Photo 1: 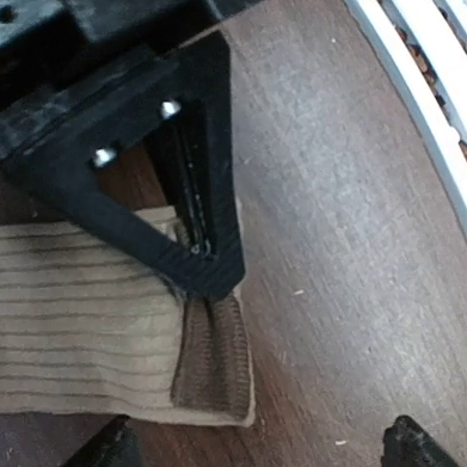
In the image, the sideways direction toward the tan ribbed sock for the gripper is left.
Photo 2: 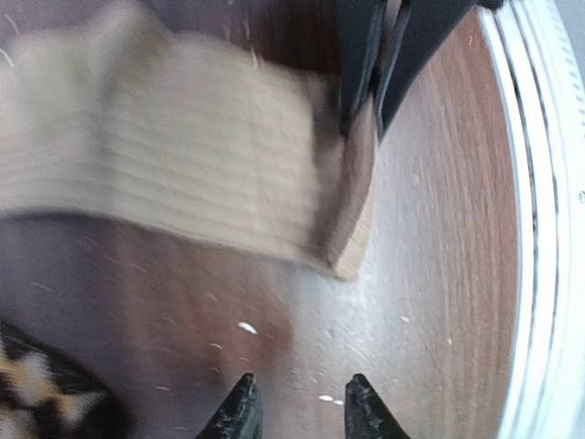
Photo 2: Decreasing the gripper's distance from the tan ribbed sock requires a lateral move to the left.
